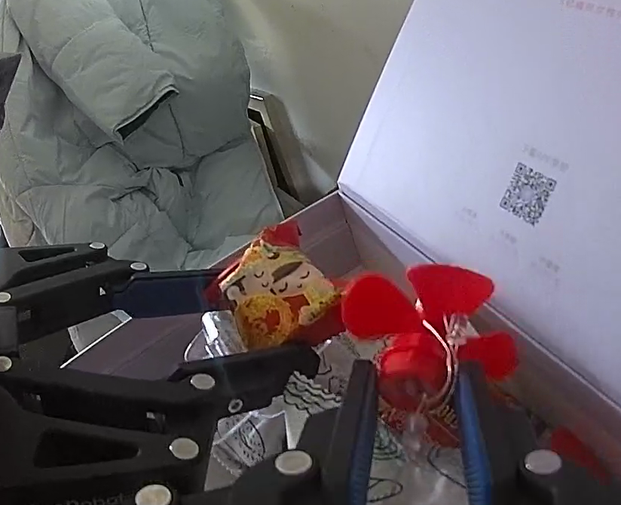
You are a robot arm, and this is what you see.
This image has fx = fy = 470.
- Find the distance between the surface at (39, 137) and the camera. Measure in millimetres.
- Close to 589 millimetres.
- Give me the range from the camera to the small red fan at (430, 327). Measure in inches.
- 4.7 inches from the camera.
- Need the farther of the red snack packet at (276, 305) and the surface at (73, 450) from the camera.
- That's the red snack packet at (276, 305).
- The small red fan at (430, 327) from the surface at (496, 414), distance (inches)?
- It comes to 1.4 inches.
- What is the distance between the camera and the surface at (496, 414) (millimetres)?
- Close to 88 millimetres.
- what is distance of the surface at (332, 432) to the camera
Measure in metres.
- Somewhere near 0.091 metres.
